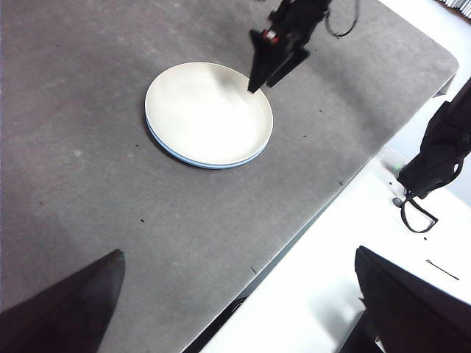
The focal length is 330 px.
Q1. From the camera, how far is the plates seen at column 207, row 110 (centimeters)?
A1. I'd say 55.6 centimeters.

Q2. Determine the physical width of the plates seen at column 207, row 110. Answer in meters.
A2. It measures about 0.206 meters.

